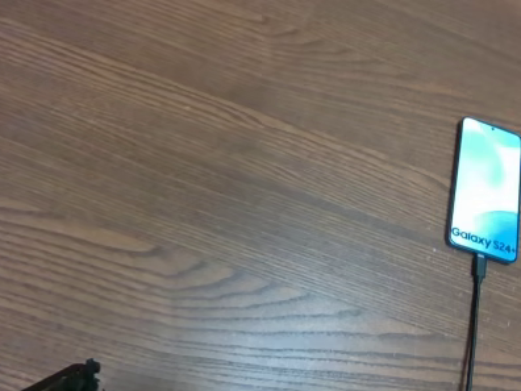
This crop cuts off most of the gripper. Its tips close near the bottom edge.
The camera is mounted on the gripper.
how far the phone @ 483,232 from gripper fingers
Answer in cm. Leave out the unit.
Answer:
37.6
